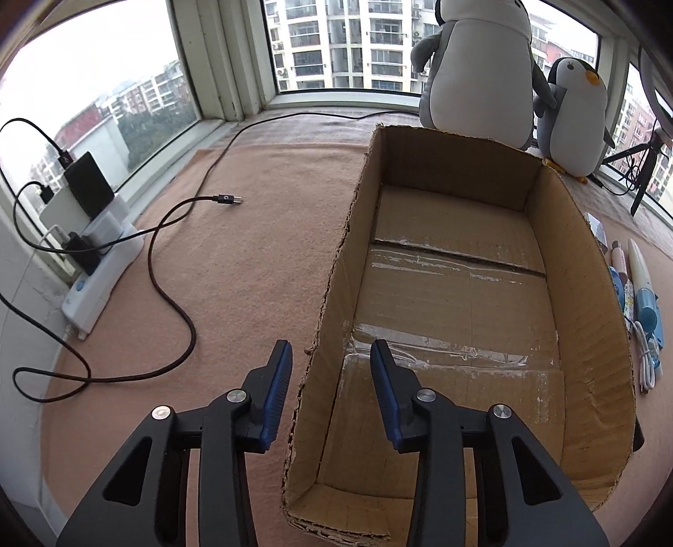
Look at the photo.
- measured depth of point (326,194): 23.7 cm.
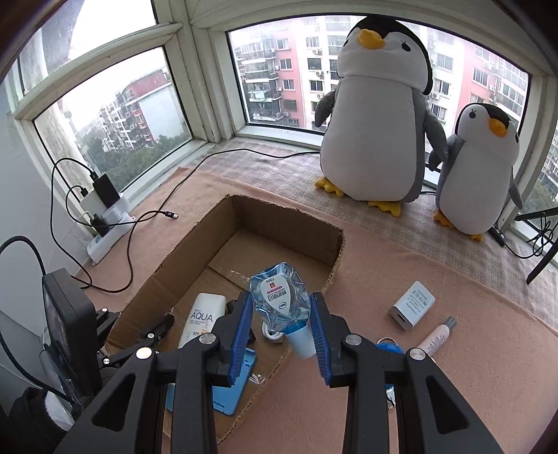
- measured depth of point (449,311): 19.9 cm.
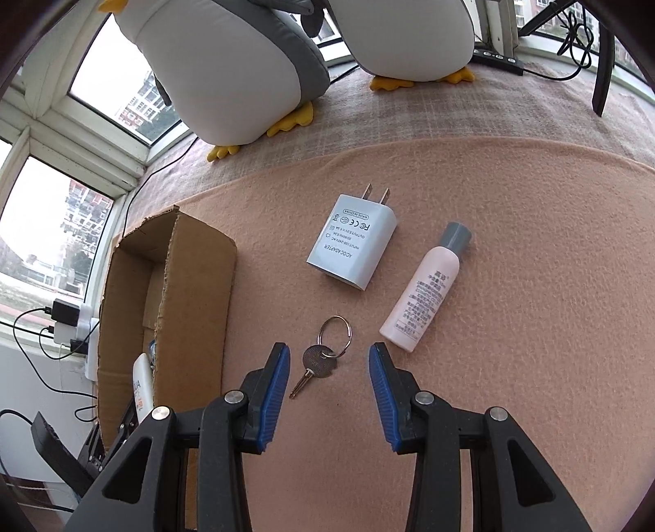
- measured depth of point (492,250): 12.1 cm.
